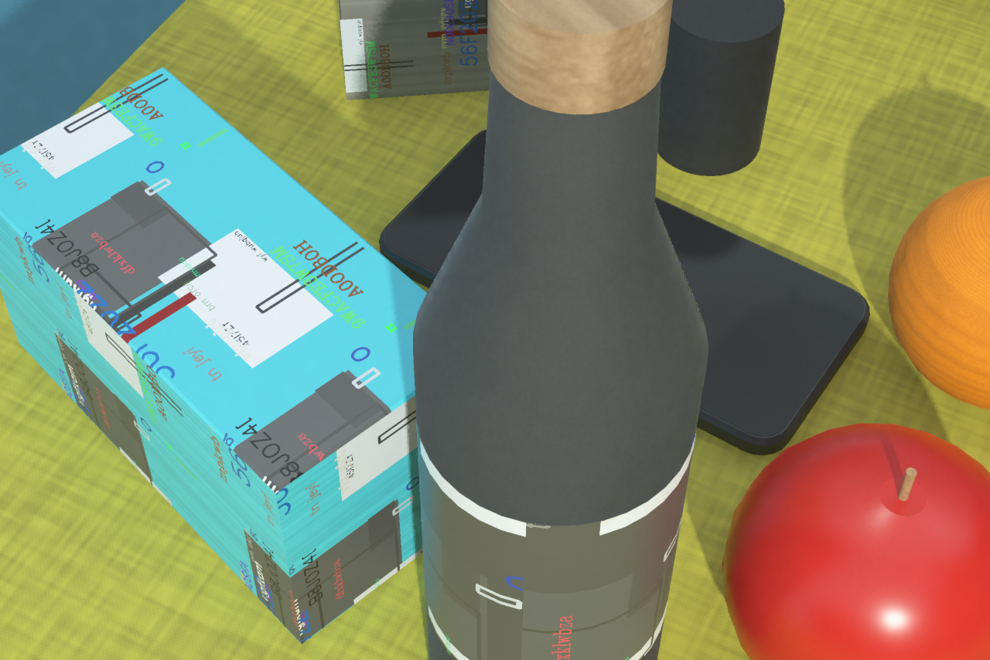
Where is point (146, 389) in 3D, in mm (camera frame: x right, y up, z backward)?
(-90, -15, -427)

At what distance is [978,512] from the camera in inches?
15.52

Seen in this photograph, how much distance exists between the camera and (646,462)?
327 millimetres

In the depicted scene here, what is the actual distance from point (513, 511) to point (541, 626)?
0.146ft

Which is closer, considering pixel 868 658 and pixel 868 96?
pixel 868 658

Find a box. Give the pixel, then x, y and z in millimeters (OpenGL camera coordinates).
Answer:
[223, 341], at (-68, -3, -418)

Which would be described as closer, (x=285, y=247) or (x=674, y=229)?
(x=285, y=247)

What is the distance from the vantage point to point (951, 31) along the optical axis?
1.996ft

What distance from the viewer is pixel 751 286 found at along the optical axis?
518 mm

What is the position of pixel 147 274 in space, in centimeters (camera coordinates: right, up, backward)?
(-9.1, 1.4, -43.2)

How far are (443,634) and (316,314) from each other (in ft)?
0.29

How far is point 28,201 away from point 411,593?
0.15 metres

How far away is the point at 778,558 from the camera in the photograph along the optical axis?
396 mm

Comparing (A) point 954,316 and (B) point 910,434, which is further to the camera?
(A) point 954,316

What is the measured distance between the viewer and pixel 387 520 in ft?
1.44

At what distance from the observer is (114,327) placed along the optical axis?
42.1cm

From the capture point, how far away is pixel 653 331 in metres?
0.31

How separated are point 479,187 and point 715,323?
0.305 ft
